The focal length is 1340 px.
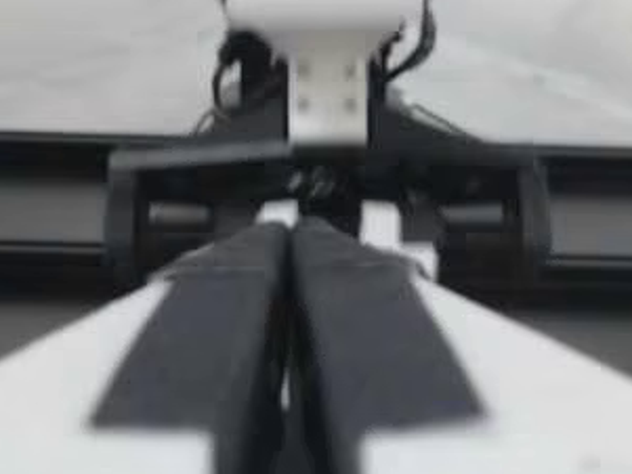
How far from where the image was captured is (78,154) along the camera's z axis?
78.9 cm

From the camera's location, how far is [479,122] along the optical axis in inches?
35.01

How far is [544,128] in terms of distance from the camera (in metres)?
0.888

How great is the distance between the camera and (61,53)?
83.7 cm

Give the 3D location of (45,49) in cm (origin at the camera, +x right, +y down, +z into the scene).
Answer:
(-17.0, -11.8, 83.5)

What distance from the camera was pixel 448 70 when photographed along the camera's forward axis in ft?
2.881

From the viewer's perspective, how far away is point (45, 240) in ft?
2.292

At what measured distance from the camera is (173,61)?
84.9 centimetres

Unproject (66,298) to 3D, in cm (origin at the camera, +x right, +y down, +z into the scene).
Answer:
(-12.7, 3.1, 68.0)

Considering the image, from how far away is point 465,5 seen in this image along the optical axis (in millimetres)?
860

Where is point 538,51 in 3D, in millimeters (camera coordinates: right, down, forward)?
(145, -121, 871)

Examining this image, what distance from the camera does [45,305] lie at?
26.60 inches
